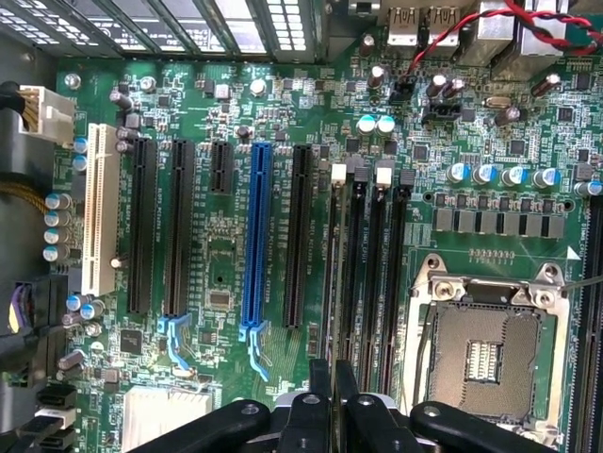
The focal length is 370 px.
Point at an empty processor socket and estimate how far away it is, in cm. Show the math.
Pixel: (485, 355)
Edges: (406, 336), (564, 350)
Span in pixels = sqrt((564 - 406)**2 + (350 - 336)**2) = 159 px
True span ~ 7.7 cm
Depth = focal length * true span / span in pixels = 370 * 7.7 / 159 = 17.9 cm
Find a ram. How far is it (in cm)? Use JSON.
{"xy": [336, 272], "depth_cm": 18.7}
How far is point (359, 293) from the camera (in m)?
0.188
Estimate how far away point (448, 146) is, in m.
0.183
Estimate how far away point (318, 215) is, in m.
0.189
